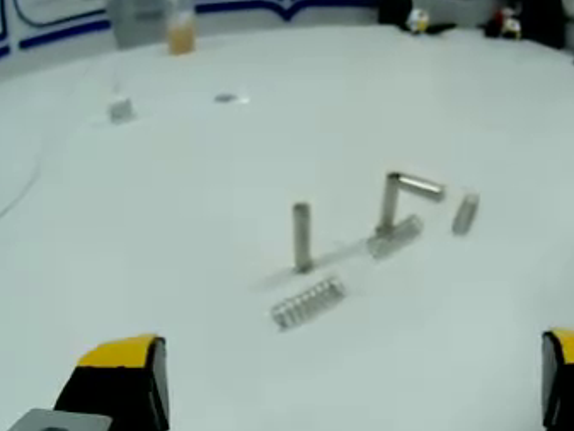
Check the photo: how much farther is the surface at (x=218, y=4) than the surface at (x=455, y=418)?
~178.6 centimeters

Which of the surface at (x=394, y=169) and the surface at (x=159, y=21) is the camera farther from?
The surface at (x=159, y=21)

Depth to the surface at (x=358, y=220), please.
~32.1 centimeters

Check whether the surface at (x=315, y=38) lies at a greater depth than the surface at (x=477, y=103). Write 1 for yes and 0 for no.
1

